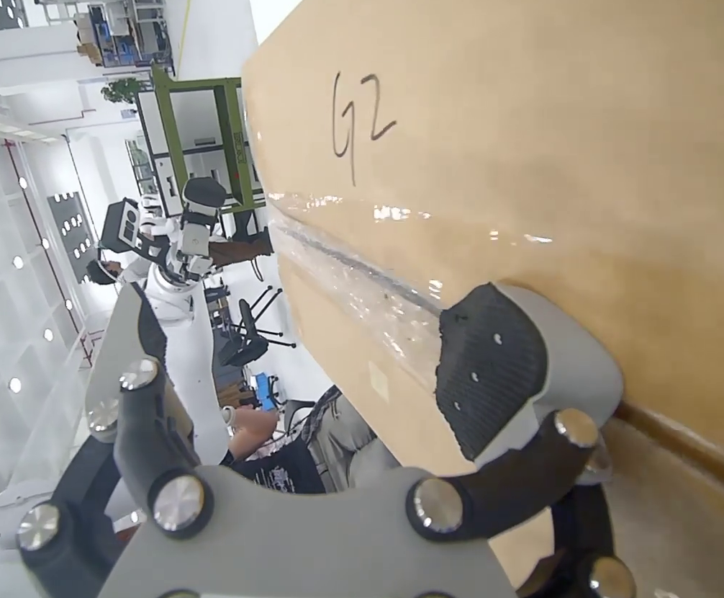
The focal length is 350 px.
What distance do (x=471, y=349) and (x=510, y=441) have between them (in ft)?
0.080

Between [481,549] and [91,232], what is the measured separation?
7.274 metres

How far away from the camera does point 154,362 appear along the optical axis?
8.3 centimetres

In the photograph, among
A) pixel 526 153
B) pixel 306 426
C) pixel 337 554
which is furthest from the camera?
pixel 306 426

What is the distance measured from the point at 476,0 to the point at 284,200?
0.607 ft

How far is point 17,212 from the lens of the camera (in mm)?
5004

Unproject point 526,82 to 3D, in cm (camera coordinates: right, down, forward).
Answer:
(3.4, -4.5, 7.0)

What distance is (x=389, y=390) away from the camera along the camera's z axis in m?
0.190

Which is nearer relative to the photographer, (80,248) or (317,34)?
(317,34)

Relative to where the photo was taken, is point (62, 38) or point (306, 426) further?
point (62, 38)

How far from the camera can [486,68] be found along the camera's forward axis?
2.98 inches

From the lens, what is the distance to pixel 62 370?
5.050 m

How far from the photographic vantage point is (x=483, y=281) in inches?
4.08

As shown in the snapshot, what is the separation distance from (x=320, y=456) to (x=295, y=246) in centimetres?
103.5

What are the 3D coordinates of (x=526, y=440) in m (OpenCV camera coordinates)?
(0.033, 0.029, 0.074)

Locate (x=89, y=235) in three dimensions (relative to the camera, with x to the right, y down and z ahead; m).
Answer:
(-4.808, -1.083, 5.414)

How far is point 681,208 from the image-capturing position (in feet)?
0.183

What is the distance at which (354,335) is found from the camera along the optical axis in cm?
21.0

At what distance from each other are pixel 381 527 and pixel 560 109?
0.083 m

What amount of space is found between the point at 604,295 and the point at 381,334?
0.110m

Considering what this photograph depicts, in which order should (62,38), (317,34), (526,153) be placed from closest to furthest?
1. (526,153)
2. (317,34)
3. (62,38)

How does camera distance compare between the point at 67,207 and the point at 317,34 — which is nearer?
the point at 317,34

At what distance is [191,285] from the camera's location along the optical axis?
525 millimetres
